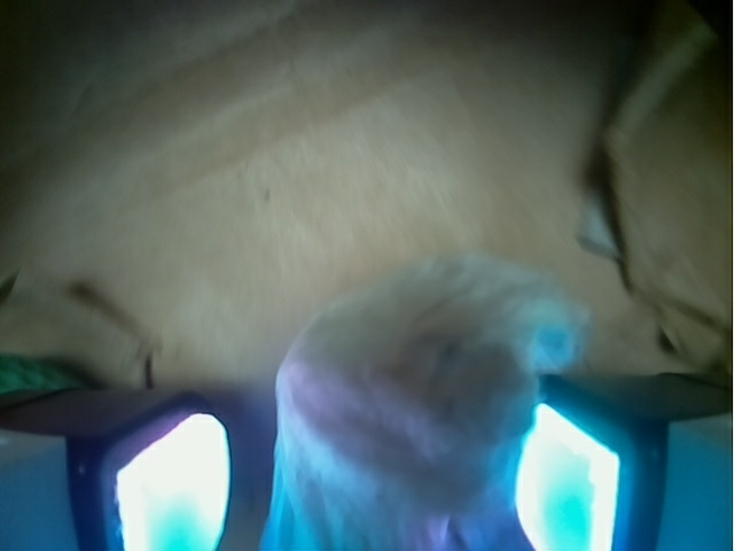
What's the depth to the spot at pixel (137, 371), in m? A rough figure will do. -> 0.09
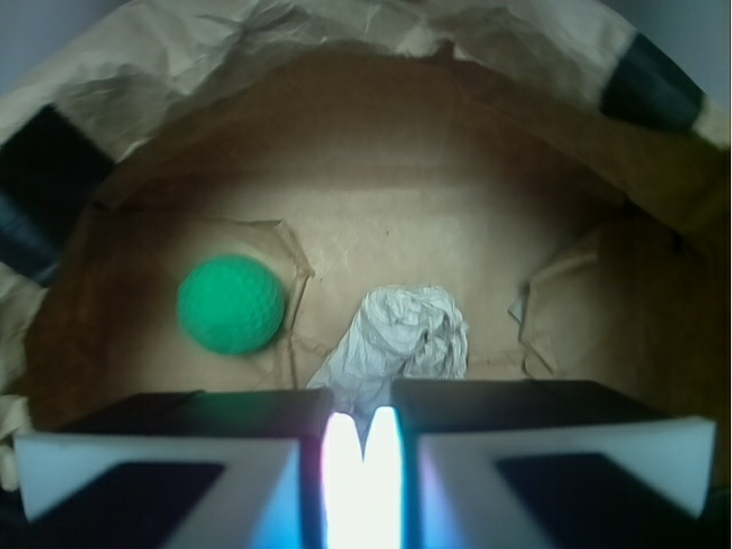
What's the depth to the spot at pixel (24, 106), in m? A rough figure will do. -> 0.07
